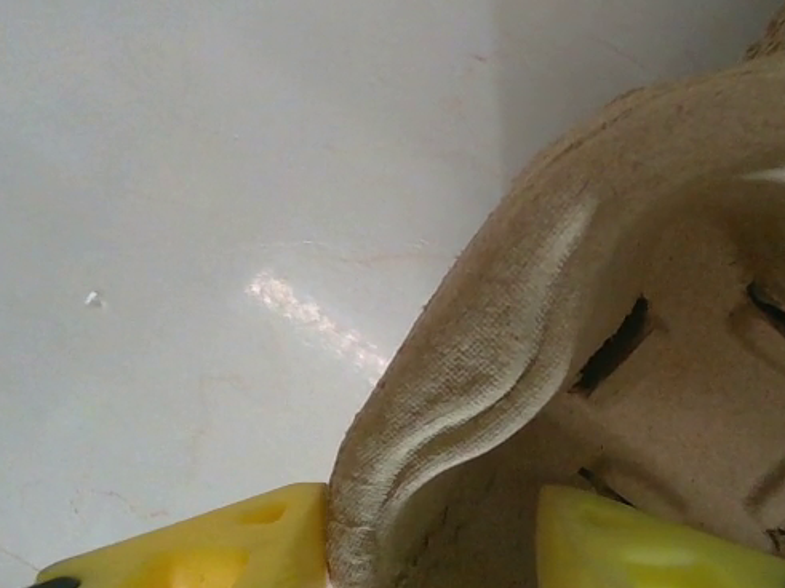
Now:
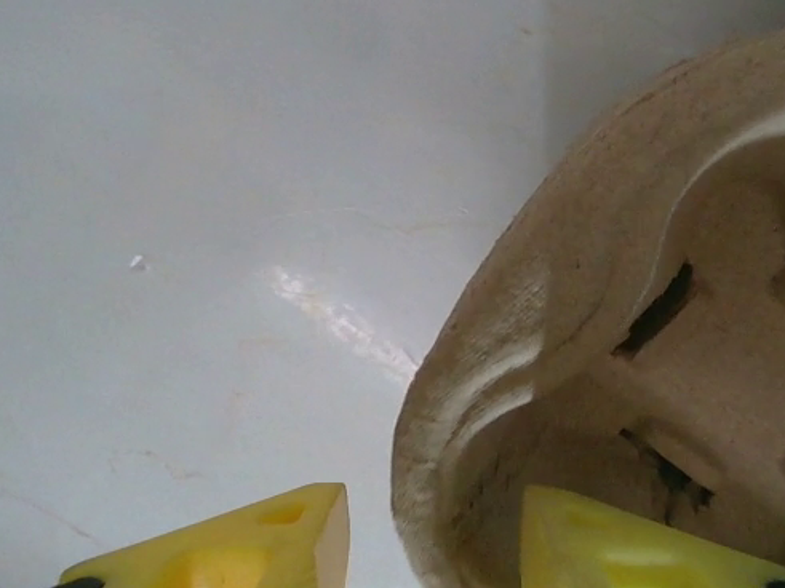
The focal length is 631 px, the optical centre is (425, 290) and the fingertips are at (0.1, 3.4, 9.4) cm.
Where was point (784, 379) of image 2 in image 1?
[744, 416]
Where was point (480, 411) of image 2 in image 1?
[416, 470]
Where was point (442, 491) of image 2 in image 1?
[379, 553]
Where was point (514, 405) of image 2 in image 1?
[451, 463]
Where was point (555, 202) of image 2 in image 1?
[482, 256]
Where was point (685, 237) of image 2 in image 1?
[638, 272]
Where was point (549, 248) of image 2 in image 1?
[477, 304]
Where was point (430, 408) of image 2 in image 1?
[362, 469]
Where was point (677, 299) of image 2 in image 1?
[633, 335]
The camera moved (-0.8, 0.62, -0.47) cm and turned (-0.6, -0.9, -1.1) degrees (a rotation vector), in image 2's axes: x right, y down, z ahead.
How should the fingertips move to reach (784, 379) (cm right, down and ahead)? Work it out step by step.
In image 1: (744, 416)
Lens distortion: small
Without the rotation = (744, 416) rotated by (0.6, 0.9, 1.1) degrees = (753, 416)
Disparity in y = 416 - 379 = 37 px
Pixels from centre = 416 - 290 = 126 px
Depth = (focal length * move down - pixels from centre * move ahead) / disparity = (631 * 0.62 - 126 * (-0.47)) / 37 = (391.22 - (-59.22)) / 37 = 450.44 / 37 = 12.2 cm
Right of the camera = (x - centre x) * depth / focal length = (784 - 425) * 12.2 / 631 = 6.9 cm
Down from the camera = (y - centre y) * depth / focal length = (379 - 290) * 12.2 / 631 = 1.7 cm
From the fingertips = (right, down, depth) - fingertips = (6.9, 1.7, 12.2) - (0.1, 3.4, 9.4) = (6.8, -1.7, 2.8) cm
Would closing now pinch that exact spot? no
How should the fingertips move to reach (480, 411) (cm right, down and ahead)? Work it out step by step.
In image 1: (416, 470)
Lens distortion: small
Without the rotation = (416, 470) rotated by (0.6, 0.9, 1.1) degrees = (423, 463)
Disparity in x = 423 - 480 = -57 px
Pixels from centre = 423 - 425 = -2 px
Depth = (focal length * move right - pixels from centre * move ahead) / disparity = (631 * (-0.8) - (-2) * (-0.47)) / (-57) = (-504.8 - 0.94) / (-57) = -505.74 / (-57) = 8.9 cm
Right of the camera = (x - centre x) * depth / focal length = (480 - 425) * 8.9 / 631 = 0.8 cm
Down from the camera = (y - centre y) * depth / focal length = (411 - 290) * 8.9 / 631 = 1.7 cm
From the fingertips = (right, down, depth) - fingertips = (0.8, 1.7, 8.9) - (0.1, 3.4, 9.4) = (0.7, -1.7, -0.5) cm
Would closing now pinch that exact spot? maybe
